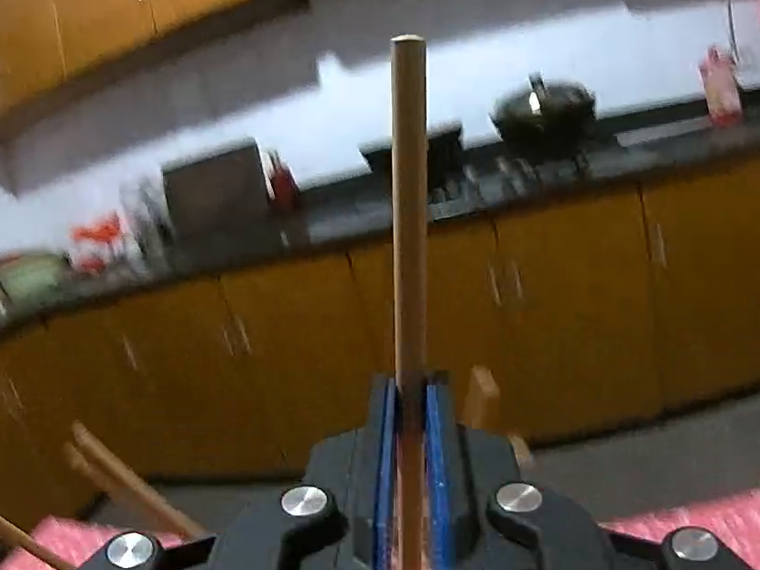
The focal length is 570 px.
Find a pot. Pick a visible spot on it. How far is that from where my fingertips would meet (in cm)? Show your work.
Where the fingertips would meet: at (416, 402), depth ≈ 12.9 cm
Pot: at (547, 121), depth ≈ 150.4 cm
Ahead = object depth − fingertip depth = 150.4 − 12.9 = 137.5 cm
Right of the fingertips ≈ 37.2 cm
Down from the fingertips ≈ -38.2 cm
Straight-line distance = √(ahead² + right² + down²) = √(137.5² + 37.2² + (-38.2)²) = 147.5 cm
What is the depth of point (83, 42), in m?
1.605
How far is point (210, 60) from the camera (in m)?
1.946
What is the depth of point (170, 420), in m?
1.640
